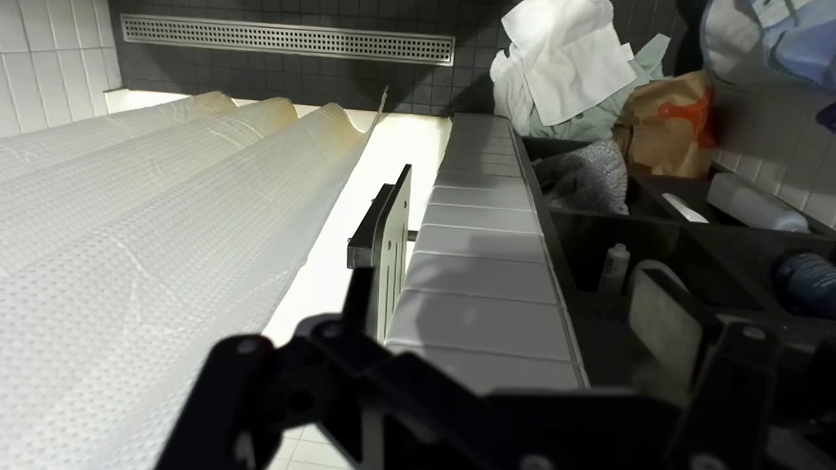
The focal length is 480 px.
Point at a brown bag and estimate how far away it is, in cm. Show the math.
Pixel: (663, 134)
Opposite edges: (613, 128), (710, 124)
Apparent size = sqrt((710 - 613)^2 + (128 - 124)^2) = 97 px
Actual size ≈ 19.7 cm
Distance from the camera = focal length * actual size / apparent size = 480 * 19.7 / 97 = 97.5 cm
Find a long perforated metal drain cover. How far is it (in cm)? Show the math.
Pixel: (146, 28)
Opposite edges: (122, 26), (453, 51)
Apparent size = sqrt((453 - 122)^2 + (51 - 26)^2) = 332 px
Actual size ≈ 94.3 cm
Distance from the camera = focal length * actual size / apparent size = 480 * 94.3 / 332 = 136.3 cm
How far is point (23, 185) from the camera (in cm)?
56.6
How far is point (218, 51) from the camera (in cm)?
133.7
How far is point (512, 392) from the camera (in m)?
0.095
